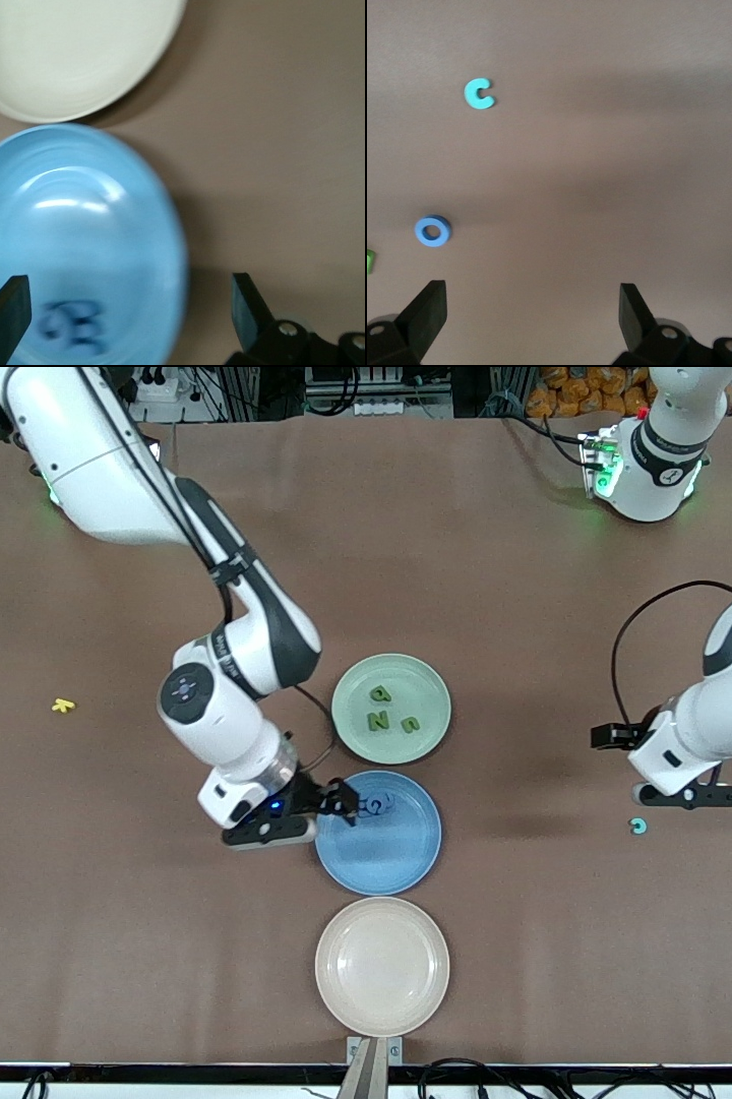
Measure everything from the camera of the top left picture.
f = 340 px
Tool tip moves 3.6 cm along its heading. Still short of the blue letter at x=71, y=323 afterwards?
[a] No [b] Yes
b
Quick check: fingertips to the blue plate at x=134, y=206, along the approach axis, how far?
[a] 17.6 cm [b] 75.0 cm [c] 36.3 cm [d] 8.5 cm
d
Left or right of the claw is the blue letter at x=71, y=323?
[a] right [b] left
b
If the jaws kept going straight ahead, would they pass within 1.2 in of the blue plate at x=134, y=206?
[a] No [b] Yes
b
